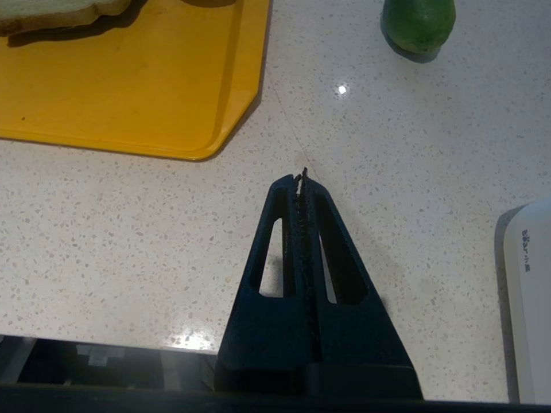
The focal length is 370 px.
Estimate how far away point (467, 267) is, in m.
0.335
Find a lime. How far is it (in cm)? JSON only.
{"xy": [418, 20], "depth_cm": 35.1}
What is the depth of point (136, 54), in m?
0.378
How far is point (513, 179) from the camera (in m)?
0.363
